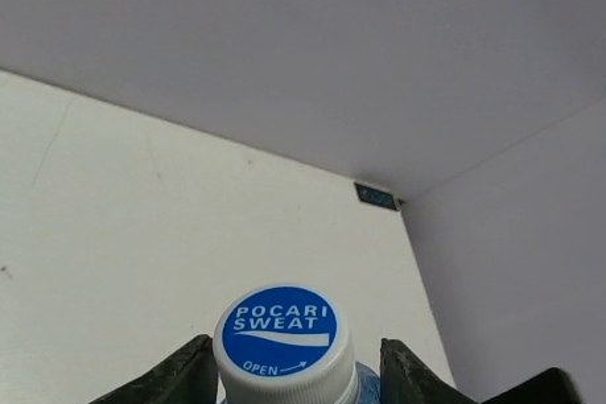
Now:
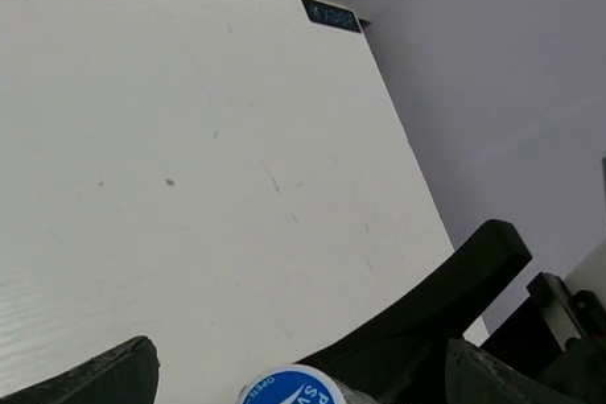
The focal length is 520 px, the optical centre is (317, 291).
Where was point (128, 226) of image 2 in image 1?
hidden
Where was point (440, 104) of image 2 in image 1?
[460, 276]
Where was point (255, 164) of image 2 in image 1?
hidden
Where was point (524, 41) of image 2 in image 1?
[534, 236]
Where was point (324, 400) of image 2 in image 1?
moved
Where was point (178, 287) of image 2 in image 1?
out of view
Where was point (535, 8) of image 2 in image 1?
[543, 213]
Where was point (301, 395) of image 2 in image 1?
moved
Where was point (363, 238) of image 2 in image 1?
hidden
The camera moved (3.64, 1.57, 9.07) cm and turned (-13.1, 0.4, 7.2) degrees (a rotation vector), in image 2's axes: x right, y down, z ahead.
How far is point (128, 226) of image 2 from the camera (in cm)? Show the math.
In image 1: hidden, so can't triangulate
Estimated depth ≈ 36.2 cm
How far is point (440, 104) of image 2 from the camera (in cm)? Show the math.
In image 1: (460, 276)
Lens distortion: small
Without the rotation = (460, 276) rotated by (13.1, -0.4, -7.2) degrees = (451, 136)
Shift in y = 136 − 104 = 32 px
Pixels from centre = 136 − 291 = -155 px
Depth = (focal length × move down − pixels from centre × move ahead) / shift = (520 × 1.57 − (-155) × 9.07) / 32 = (816.4 − (-1405.85)) / 32 = 2222.25 / 32 = 69.4 cm
